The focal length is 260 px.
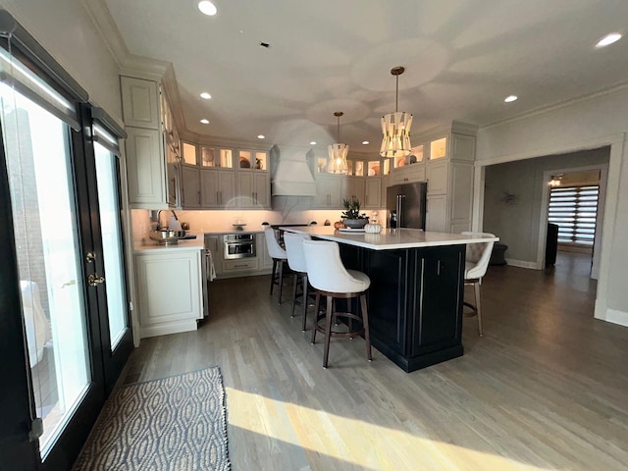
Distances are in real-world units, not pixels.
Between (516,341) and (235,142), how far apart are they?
17.6 feet

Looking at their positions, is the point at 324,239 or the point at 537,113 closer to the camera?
the point at 324,239

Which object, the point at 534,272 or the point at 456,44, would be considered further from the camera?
the point at 534,272

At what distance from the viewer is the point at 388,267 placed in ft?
7.57

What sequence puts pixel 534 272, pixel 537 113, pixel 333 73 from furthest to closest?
pixel 534 272
pixel 537 113
pixel 333 73

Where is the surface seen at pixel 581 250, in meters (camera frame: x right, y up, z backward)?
(8.61, -0.49, -8.45)

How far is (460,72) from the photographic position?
276 centimetres

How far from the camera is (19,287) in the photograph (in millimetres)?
997

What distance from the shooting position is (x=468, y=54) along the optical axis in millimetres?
2432

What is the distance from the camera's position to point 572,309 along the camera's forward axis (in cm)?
344

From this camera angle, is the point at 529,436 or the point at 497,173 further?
the point at 497,173

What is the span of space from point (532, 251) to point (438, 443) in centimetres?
611

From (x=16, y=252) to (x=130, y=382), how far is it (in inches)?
57.9

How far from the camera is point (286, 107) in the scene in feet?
12.1

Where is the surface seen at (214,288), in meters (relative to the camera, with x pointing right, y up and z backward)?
(-1.71, -0.92, -4.50)

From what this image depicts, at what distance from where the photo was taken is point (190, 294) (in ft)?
9.18

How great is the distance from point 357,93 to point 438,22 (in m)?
1.31

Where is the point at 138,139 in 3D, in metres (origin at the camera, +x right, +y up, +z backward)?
(-1.73, 0.95, -2.59)

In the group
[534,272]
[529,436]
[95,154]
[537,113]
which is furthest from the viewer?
[534,272]

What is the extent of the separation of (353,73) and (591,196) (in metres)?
10.6

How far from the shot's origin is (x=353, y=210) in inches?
128

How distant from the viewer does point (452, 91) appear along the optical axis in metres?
3.23

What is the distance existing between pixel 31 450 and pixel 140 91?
9.15ft
